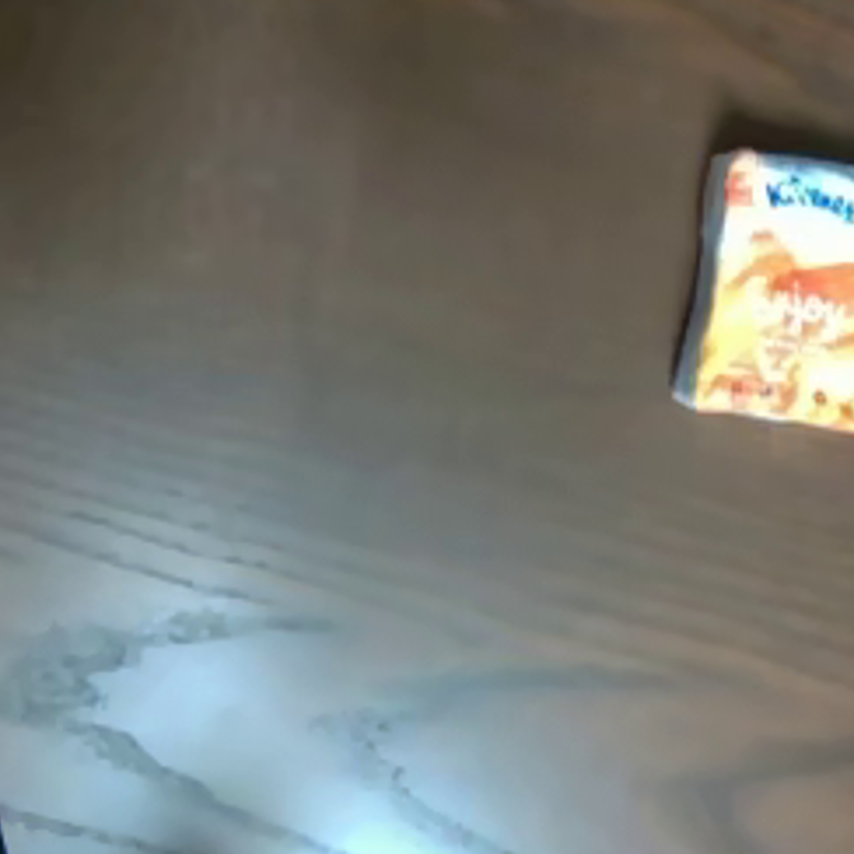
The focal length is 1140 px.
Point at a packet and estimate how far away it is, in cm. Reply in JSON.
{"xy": [803, 215], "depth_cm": 30.9}
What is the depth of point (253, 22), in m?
0.310
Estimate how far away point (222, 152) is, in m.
0.313
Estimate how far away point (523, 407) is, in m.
0.335
